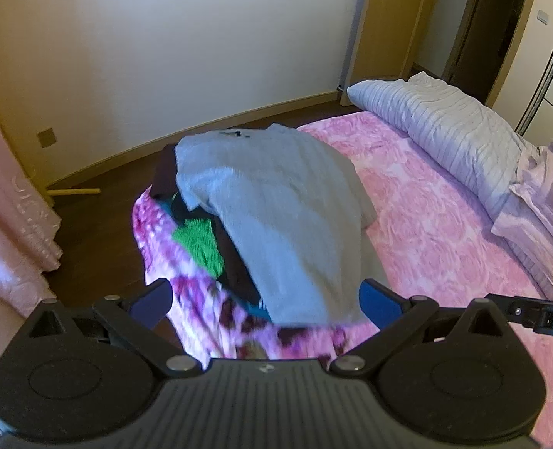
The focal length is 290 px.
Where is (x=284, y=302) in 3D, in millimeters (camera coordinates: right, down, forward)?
(11, 97, 349)

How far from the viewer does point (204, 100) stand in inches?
51.80

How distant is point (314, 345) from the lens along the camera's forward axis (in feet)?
1.46

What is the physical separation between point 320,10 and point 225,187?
4.426ft

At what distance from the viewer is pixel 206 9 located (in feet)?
3.08

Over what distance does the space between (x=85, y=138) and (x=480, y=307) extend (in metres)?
1.50

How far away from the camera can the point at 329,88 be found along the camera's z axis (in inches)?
63.85

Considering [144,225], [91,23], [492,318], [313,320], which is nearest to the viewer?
[492,318]

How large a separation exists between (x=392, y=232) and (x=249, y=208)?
0.38 meters

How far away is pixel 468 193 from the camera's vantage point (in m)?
0.70

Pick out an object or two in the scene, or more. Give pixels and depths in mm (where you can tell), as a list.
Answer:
- pink rose-patterned cover (428, 237): 600 mm
- folded grey striped quilt (447, 129): 695 mm
- grey T-shirt (286, 213)

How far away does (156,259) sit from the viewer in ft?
1.60

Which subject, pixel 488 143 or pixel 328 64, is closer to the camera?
pixel 488 143

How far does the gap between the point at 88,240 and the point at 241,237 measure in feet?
3.71

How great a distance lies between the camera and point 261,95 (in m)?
1.46

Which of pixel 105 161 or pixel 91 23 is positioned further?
pixel 105 161

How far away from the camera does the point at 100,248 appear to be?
3.639 feet

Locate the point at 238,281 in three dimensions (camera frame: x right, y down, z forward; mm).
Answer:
(-51, 77, 378)
